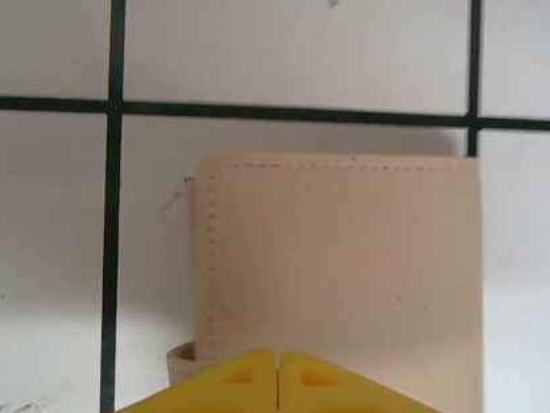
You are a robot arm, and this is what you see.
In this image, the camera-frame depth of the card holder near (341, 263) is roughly 0.126 m.
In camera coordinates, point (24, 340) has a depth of 0.139 m.
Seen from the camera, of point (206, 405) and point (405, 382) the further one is point (405, 382).
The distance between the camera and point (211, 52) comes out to 0.141 m.
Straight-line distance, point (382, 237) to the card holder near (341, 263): 0.012 m.
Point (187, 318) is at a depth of 0.142 m.
